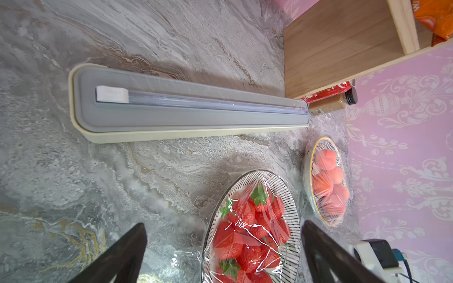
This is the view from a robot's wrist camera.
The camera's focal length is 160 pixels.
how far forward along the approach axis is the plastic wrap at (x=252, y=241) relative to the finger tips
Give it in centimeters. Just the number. 7.3
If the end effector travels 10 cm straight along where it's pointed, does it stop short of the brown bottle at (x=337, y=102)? Yes.
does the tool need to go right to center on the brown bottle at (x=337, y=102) Yes.
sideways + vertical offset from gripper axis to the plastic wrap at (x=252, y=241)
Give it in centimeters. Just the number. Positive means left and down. -3.8, 12.7
